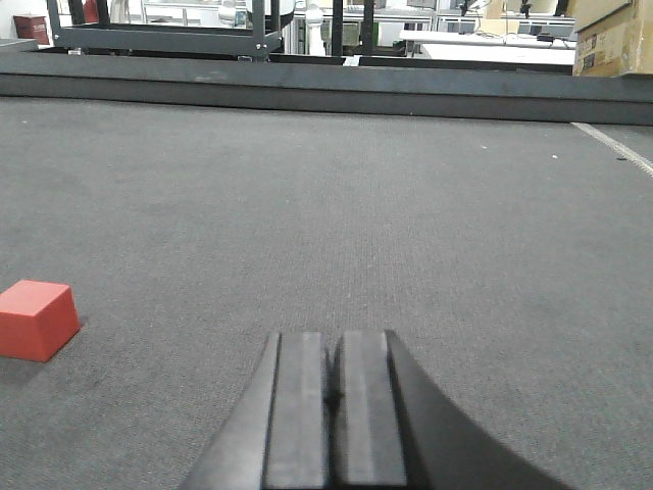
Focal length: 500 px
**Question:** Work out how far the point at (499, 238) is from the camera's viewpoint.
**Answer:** It's 19.0 inches away.

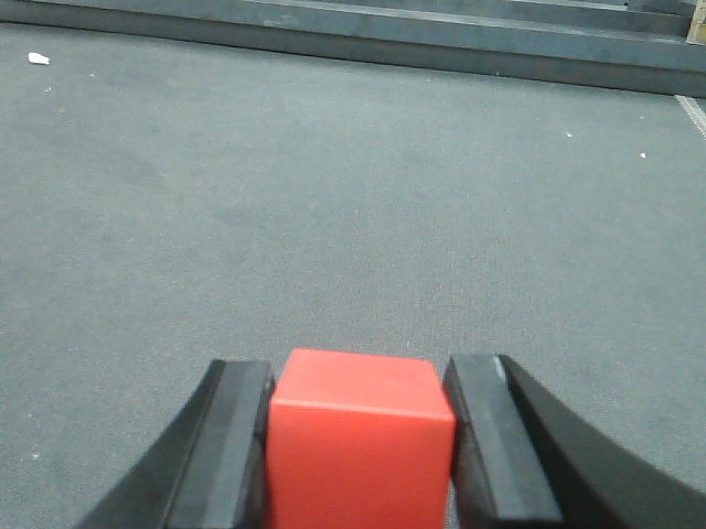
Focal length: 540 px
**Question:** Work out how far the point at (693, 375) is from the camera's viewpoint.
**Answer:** It's 17.6 inches away.

